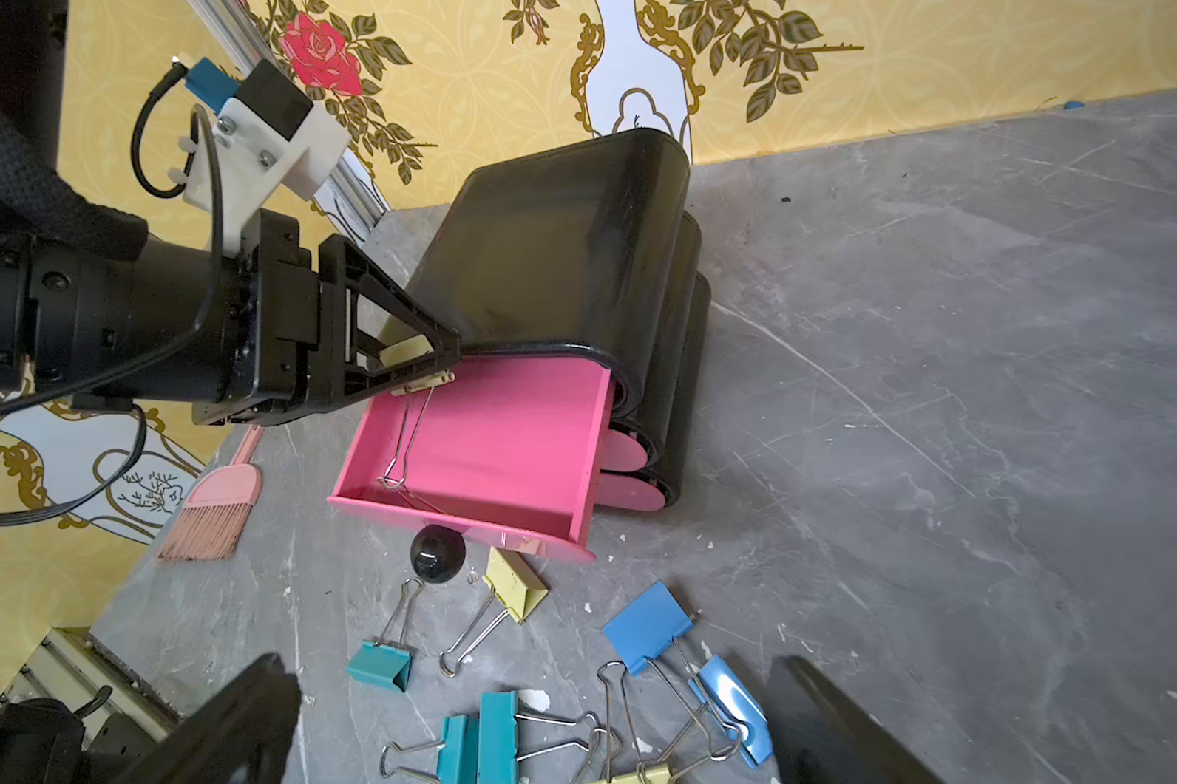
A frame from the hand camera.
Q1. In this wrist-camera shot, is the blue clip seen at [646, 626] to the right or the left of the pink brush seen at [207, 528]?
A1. right

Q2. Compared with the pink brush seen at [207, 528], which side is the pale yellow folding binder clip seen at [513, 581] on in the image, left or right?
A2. right

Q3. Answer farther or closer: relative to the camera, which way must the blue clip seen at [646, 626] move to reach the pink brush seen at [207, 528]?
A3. farther

